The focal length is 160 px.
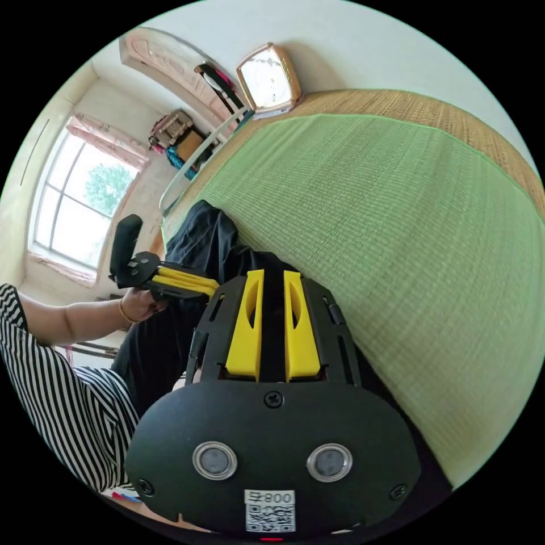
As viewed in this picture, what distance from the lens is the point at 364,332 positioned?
0.16 m

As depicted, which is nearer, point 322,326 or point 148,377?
point 322,326

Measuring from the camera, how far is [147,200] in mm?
2054

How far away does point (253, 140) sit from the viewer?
0.51 meters

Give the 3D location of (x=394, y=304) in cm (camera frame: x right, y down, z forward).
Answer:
(13.8, 3.1, 15.1)

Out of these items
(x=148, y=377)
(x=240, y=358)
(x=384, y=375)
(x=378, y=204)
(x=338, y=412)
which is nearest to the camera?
(x=338, y=412)

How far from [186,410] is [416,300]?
8.52 inches

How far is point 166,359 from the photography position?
14.17 inches

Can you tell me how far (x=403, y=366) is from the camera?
0.12 m

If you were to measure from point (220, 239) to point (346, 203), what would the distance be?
0.832 feet

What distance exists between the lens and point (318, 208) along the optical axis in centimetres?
24.9

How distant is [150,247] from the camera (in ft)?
8.19

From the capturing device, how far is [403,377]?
120 millimetres

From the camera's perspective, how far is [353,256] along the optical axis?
0.637ft

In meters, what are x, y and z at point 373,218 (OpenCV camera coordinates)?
(0.140, -0.083, 0.190)

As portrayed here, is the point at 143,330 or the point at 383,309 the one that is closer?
the point at 383,309

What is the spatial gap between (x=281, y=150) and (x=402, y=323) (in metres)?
0.49

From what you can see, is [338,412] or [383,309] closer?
[338,412]

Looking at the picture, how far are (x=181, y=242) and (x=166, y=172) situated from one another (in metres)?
2.74

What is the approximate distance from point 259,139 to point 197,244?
0.48 metres

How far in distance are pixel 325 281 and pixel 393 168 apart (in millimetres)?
230

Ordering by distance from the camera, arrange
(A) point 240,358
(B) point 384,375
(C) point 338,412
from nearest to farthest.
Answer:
(C) point 338,412
(A) point 240,358
(B) point 384,375

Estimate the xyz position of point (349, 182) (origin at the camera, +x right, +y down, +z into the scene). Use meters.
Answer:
(0.129, -0.162, 0.226)
